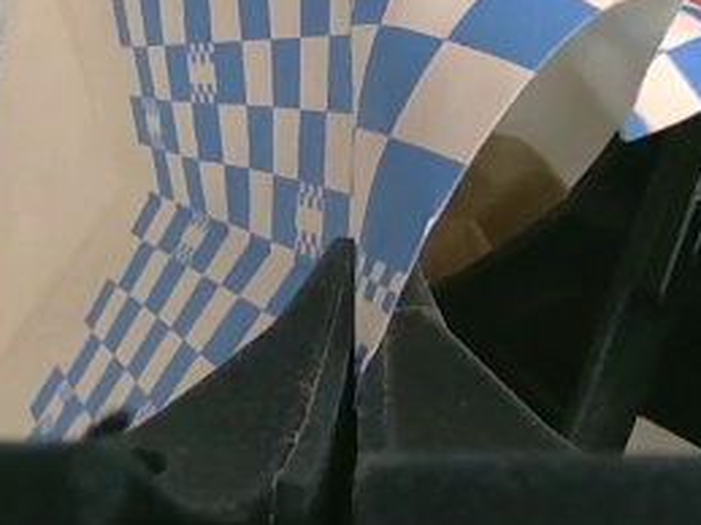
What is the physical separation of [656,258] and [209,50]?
98mm

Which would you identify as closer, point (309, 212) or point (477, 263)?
point (309, 212)

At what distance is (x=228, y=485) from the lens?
0.239ft

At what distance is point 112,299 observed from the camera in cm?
25.7

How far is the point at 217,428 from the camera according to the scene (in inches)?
3.42

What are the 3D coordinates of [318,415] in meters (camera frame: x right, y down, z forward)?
(-0.003, 0.013, 0.091)

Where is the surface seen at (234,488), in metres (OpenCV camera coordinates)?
(-0.008, 0.015, 0.072)

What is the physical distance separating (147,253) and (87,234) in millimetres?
39

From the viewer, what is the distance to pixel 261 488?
0.072m

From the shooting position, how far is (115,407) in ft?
0.765

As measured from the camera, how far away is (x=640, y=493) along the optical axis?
0.110 feet

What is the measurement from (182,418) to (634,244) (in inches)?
4.71

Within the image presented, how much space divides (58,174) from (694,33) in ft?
0.624

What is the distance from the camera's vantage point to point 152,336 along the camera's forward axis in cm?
23.1

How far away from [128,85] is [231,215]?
0.194 ft

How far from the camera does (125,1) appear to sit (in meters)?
0.250

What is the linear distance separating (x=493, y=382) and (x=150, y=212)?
0.169 meters

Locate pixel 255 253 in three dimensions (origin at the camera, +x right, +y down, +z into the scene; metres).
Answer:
(-0.018, -0.002, 0.205)

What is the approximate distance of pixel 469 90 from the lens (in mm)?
122
